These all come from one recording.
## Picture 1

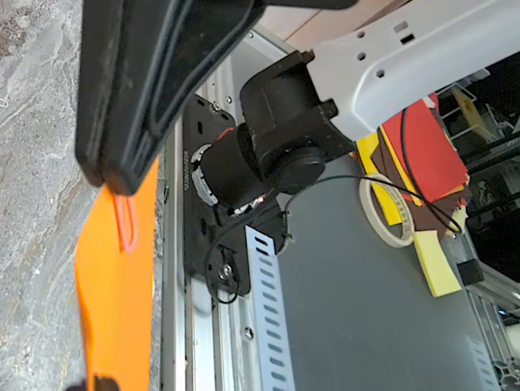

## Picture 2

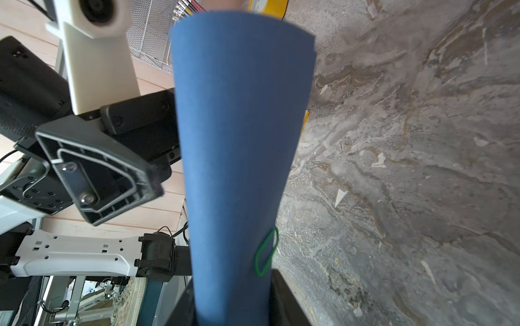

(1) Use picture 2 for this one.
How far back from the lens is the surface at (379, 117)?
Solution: roughly 21.1 centimeters
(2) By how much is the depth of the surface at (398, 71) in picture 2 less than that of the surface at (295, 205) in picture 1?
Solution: 39.0 centimeters
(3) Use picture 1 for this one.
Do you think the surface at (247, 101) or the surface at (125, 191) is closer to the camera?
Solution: the surface at (125, 191)
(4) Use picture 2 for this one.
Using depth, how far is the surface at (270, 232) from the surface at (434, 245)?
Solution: roughly 15.6 centimeters
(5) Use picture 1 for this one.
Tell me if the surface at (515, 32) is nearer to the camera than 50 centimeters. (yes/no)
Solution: yes
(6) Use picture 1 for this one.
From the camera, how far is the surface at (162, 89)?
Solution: roughly 10.4 centimeters
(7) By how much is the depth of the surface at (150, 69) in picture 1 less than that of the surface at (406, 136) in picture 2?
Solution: 9.8 centimeters
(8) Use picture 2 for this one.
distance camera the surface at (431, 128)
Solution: roughly 17.5 centimeters
